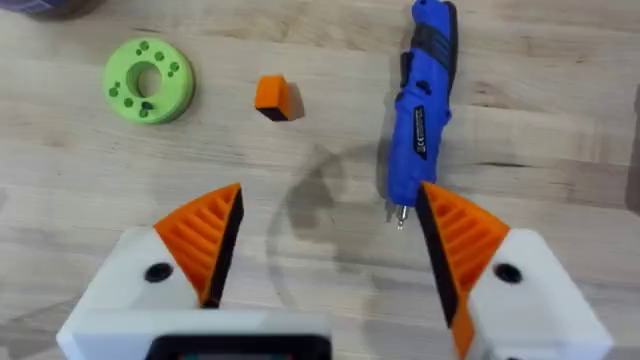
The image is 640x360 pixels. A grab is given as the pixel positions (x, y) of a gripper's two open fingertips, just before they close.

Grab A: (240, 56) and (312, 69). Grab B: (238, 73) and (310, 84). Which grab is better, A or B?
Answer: B

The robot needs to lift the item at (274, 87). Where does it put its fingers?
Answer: [[249, 96], [294, 95]]

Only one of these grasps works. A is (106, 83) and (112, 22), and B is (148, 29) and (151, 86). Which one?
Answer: B

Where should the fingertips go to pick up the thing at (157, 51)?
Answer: [[154, 82], [174, 37]]

